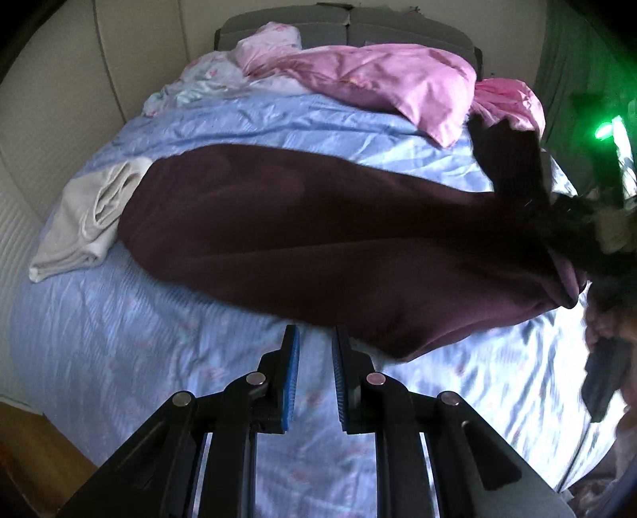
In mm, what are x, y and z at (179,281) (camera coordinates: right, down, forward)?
(-148, 11, 239)

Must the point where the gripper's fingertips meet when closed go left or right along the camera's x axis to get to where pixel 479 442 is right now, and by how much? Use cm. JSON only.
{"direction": "right", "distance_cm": 4.5}

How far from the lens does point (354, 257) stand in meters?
0.236

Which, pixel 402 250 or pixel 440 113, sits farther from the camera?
pixel 440 113

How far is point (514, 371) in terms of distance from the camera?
20.5 cm

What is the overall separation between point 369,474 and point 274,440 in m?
0.098

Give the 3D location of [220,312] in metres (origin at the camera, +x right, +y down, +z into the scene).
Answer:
(-0.101, 0.044, 0.247)

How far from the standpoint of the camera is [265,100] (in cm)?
46.7

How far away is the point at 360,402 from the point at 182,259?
0.787 ft

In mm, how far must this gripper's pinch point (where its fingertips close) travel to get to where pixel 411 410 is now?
77

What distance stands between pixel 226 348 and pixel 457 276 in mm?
252

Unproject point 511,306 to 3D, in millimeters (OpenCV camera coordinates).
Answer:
(225, 40, 212)

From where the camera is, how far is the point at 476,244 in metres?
0.249

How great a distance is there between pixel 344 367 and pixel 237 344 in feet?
0.575

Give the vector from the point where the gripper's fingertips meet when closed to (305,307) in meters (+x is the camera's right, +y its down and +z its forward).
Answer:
(-0.008, -0.001, 0.101)

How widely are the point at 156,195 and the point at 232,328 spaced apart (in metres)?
0.182

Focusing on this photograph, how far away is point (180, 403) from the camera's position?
6.1cm

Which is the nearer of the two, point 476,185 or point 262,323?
point 262,323

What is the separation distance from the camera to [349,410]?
6.8 centimetres

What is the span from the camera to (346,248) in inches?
9.42

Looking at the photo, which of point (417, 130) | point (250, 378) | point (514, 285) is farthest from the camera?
point (417, 130)

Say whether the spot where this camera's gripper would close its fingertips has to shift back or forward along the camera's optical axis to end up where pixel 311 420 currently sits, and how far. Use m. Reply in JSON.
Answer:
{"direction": "forward", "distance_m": 0.068}

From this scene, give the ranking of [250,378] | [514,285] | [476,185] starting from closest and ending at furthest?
[250,378] < [514,285] < [476,185]

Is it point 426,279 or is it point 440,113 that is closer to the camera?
point 426,279

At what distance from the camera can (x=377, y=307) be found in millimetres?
220

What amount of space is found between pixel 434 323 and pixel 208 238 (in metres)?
0.254

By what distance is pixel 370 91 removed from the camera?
1.345 ft
